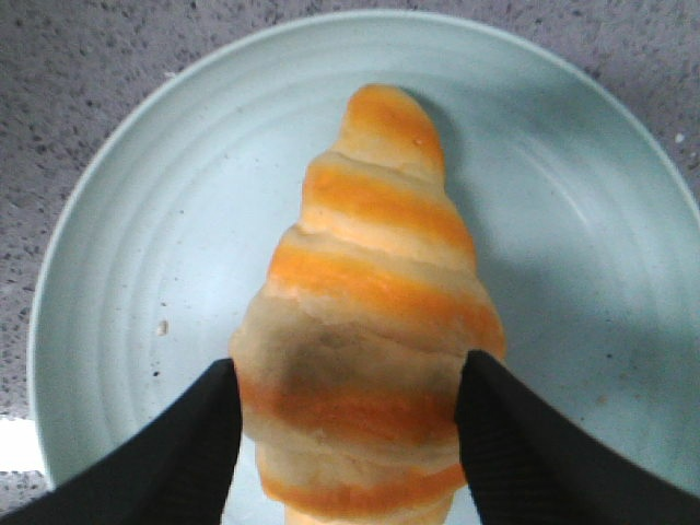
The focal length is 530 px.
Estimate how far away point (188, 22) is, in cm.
19.0
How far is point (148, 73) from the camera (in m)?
0.19
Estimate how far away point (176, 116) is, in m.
0.17
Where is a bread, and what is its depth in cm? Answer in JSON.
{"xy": [372, 317], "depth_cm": 12.7}
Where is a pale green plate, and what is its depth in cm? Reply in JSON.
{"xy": [132, 275], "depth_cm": 17.3}
